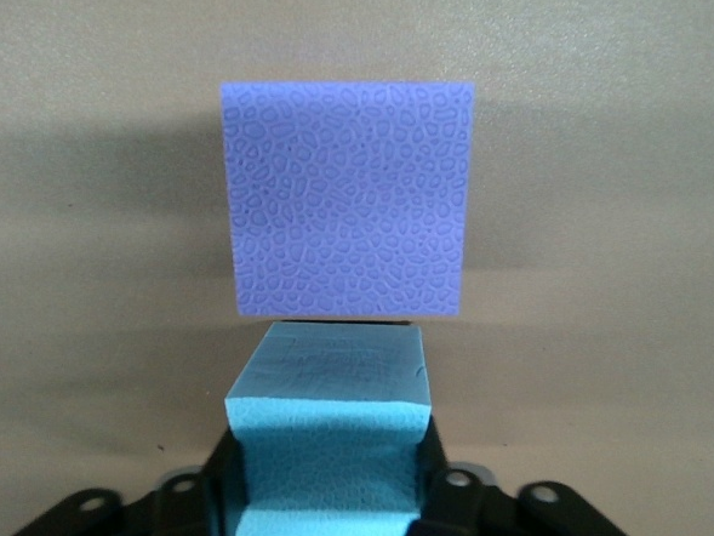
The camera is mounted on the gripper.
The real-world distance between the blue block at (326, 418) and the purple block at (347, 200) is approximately 67 mm.
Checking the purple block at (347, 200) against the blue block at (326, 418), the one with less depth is the purple block.
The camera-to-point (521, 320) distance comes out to 190 mm.
